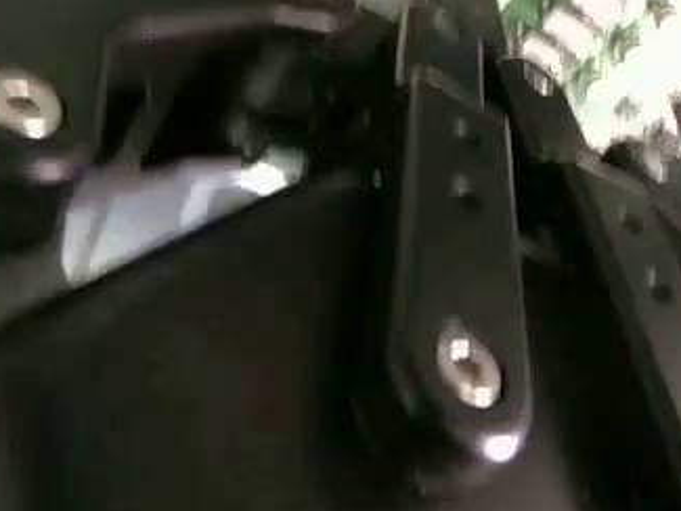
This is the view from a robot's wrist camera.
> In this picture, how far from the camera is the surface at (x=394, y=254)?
7.9 cm.
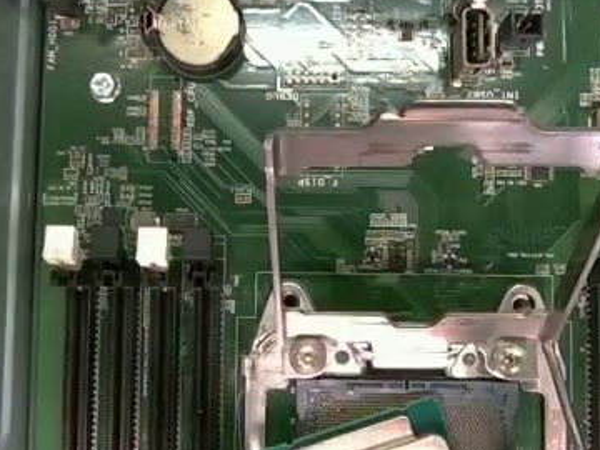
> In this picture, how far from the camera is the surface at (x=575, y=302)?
15.8 cm.
